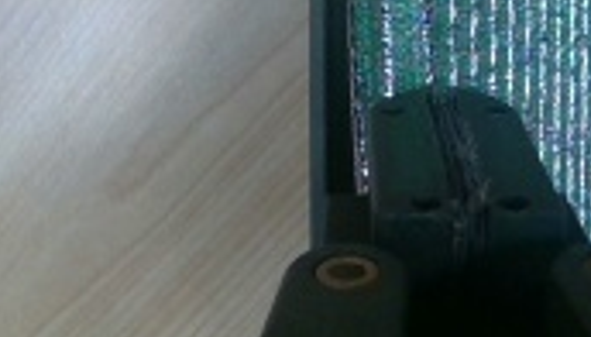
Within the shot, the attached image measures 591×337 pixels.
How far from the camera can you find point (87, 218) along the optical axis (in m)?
0.197

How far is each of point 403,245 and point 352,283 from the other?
0.010m

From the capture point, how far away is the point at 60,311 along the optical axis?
203 millimetres

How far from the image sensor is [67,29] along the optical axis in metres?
0.188

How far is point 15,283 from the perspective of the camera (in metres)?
0.203

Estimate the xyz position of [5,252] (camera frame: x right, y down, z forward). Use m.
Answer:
(-0.074, 0.021, 0.202)

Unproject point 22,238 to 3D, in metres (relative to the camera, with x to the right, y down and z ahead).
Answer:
(-0.070, 0.018, 0.201)

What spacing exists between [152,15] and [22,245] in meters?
0.069

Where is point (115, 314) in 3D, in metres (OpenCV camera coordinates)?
(-0.046, 0.038, 0.201)

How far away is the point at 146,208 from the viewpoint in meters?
0.194

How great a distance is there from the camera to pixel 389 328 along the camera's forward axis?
0.217 feet

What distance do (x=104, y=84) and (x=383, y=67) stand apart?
0.093 metres

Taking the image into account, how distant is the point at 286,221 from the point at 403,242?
0.361 feet

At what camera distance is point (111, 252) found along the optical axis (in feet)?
0.650

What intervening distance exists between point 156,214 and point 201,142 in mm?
22

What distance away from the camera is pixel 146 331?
0.201 m

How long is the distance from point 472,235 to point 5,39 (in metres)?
0.148

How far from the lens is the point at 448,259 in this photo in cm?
8.0
